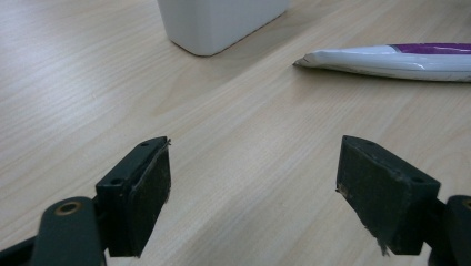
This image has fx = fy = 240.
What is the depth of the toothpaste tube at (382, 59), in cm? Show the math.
Actual size ≈ 2.5 cm
Endpoints: (382, 45), (382, 75)
Size in pixels = 75 − 45 = 30 px
Distance = focal length × actual size ÷ size in pixels = 240 × 2.5 ÷ 30 = 20.0 cm
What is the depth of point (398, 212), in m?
0.066
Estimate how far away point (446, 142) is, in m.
0.177
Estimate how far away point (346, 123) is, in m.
0.187
